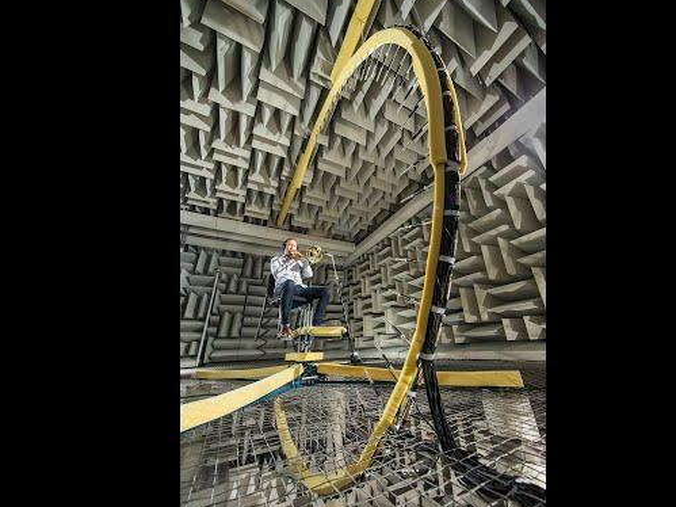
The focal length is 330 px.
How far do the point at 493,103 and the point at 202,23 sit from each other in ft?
7.59

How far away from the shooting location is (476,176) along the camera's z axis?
323 cm

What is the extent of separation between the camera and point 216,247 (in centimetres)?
546

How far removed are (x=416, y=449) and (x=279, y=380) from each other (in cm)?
146

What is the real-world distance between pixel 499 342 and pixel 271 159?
10.8 feet

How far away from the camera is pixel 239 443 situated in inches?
57.1

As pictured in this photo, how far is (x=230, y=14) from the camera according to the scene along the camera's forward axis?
249cm

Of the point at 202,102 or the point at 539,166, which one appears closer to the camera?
the point at 539,166

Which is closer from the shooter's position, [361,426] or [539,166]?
[361,426]

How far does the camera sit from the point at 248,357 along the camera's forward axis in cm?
555

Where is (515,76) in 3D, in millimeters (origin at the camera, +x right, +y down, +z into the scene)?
(1380, -1375, 2496)

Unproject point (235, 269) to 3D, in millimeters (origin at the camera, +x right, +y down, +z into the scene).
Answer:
(-1699, 258, 5706)

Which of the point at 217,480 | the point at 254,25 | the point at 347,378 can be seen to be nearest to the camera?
the point at 217,480

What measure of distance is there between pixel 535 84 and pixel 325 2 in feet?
5.51

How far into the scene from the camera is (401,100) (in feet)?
9.64

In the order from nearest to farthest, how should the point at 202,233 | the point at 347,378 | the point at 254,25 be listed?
the point at 254,25 < the point at 347,378 < the point at 202,233

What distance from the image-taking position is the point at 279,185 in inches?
180

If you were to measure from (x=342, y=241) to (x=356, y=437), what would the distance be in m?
4.78

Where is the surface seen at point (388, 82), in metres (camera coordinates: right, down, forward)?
(0.42, -1.42, 2.75)

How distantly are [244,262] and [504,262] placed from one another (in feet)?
13.9

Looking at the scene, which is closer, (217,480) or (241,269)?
(217,480)

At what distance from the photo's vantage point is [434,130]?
3.61ft

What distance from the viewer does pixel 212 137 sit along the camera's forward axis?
3.72 m
